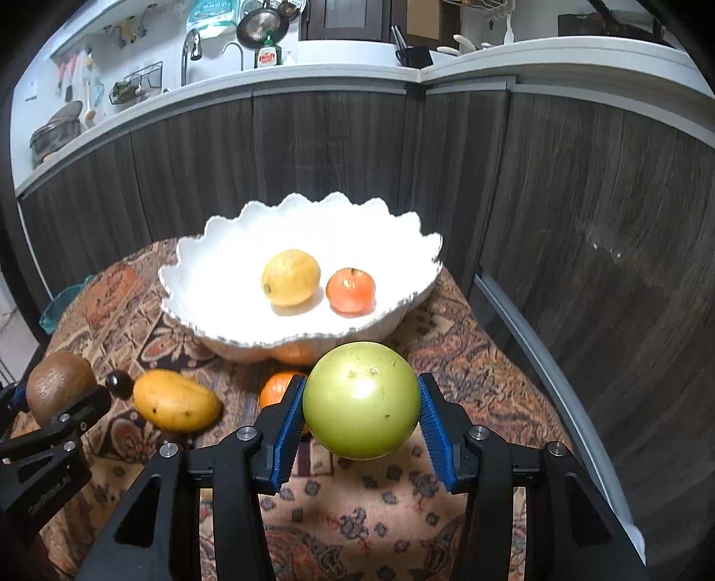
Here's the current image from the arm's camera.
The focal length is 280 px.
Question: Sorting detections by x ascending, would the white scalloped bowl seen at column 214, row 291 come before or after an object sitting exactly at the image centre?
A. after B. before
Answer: B

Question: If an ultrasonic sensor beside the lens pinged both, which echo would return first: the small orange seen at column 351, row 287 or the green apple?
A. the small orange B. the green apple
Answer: B

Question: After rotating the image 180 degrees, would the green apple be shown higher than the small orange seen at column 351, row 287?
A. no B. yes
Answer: B

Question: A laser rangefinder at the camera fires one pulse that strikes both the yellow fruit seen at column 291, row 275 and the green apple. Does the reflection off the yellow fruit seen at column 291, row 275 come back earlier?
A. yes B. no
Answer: B

